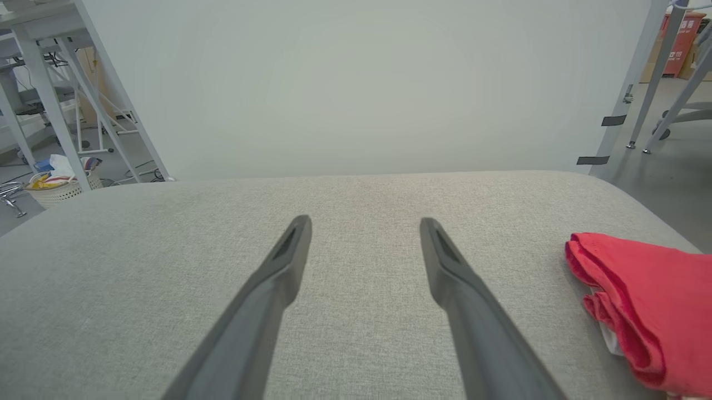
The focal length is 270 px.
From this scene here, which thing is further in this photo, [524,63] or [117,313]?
[524,63]

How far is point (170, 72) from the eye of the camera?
25.94 inches

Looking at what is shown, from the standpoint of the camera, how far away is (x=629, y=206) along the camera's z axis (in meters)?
0.359

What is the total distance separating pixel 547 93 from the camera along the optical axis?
1.809ft

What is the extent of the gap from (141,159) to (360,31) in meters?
1.922

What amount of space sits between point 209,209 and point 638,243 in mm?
529

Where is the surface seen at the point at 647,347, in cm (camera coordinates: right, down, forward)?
(18.1, 9.3, 15.8)

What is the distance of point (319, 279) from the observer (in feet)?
0.928

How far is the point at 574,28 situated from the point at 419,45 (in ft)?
0.916

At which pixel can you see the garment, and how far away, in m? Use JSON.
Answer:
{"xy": [645, 300], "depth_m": 0.194}

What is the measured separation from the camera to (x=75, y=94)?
2010 millimetres

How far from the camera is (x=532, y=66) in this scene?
52.8cm

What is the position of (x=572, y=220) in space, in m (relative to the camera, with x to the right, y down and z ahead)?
(0.269, 0.029, 0.332)

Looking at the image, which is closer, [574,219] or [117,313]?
[117,313]

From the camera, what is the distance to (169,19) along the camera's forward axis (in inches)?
23.15

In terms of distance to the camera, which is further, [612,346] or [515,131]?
[515,131]

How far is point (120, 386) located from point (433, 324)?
267 millimetres

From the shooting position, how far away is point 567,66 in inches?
20.42
